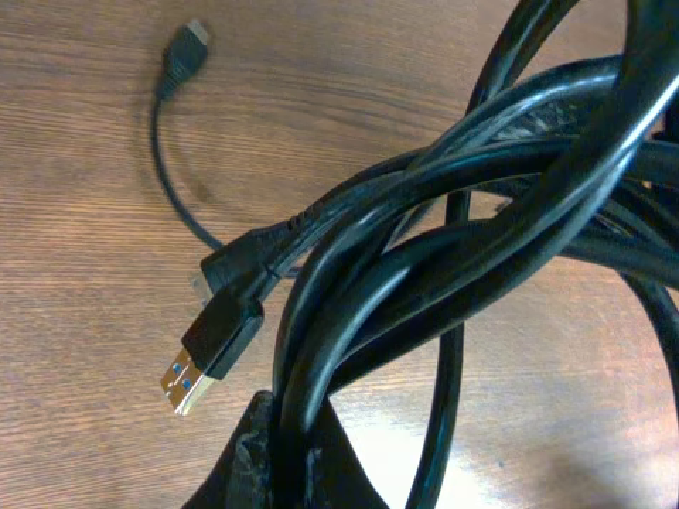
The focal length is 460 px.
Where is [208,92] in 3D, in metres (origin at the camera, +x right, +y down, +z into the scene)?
(-0.079, -0.097, 0.269)

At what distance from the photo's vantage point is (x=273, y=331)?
267mm

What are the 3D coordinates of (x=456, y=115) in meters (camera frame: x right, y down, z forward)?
(0.088, -0.107, 0.362)

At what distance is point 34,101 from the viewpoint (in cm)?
22.3

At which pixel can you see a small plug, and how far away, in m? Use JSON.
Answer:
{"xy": [184, 60], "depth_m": 0.263}

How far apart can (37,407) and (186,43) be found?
215 millimetres

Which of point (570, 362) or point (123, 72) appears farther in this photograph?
point (570, 362)

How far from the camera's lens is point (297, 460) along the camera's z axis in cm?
6.8

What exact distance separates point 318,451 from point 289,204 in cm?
22.7

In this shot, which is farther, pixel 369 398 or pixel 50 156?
pixel 369 398

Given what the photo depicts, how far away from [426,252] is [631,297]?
43.6 centimetres

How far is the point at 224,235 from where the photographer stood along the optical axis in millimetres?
262

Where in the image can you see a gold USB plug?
(202, 364)

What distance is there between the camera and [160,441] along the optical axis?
0.755ft

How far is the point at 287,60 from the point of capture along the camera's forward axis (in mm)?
298

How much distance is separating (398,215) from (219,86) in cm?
23.2

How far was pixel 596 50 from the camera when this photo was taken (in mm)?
461

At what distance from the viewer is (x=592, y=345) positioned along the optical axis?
40.0 cm

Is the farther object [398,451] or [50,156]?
[398,451]
